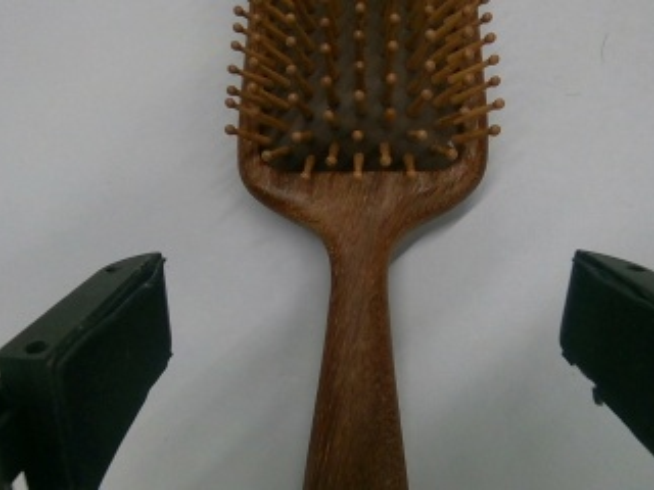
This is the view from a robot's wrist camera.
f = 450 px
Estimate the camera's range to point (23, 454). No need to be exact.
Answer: 2 inches
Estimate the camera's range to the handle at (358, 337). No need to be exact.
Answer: 5 inches
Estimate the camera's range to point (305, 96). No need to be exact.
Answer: 5 inches
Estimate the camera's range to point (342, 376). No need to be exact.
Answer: 5 inches
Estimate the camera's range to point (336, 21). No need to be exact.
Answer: 5 inches
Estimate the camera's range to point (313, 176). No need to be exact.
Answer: 6 inches
